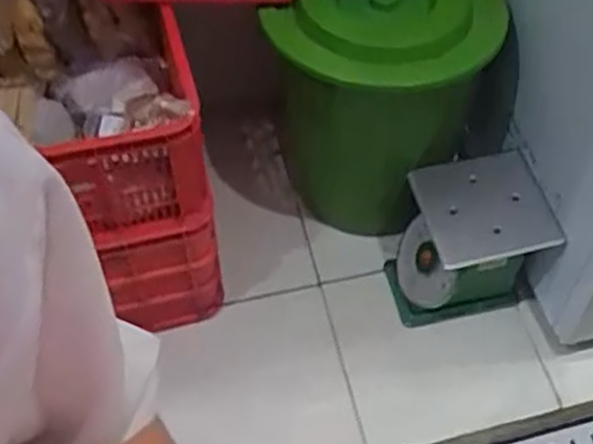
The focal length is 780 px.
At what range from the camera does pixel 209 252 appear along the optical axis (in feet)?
4.616

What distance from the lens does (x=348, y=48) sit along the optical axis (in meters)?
1.231

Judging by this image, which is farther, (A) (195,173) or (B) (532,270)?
(B) (532,270)

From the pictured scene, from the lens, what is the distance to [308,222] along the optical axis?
1.637 metres

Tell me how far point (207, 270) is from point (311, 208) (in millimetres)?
337

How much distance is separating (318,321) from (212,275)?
254 millimetres

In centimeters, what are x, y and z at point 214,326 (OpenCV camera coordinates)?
(-16.1, 21.0, 160.7)

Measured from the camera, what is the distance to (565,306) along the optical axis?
1.541 metres

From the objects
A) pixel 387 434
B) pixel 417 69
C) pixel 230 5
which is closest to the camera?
pixel 417 69

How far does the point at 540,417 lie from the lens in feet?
4.805

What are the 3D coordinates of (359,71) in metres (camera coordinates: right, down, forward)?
(0.099, -0.236, 1.219)

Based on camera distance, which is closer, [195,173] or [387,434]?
[195,173]

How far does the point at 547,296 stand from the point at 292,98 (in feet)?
2.086

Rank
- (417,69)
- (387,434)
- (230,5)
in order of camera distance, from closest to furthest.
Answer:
(417,69), (230,5), (387,434)

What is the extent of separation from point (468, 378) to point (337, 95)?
639mm

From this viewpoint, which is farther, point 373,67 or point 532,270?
point 532,270

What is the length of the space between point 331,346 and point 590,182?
604mm

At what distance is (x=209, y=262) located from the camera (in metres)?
1.424

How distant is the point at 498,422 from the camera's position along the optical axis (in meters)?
1.514

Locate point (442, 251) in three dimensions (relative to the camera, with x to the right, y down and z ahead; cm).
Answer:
(27.5, 5.5, 144.9)

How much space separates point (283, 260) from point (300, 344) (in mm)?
174

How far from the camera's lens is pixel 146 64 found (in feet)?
4.348

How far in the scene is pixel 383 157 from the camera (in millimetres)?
1351
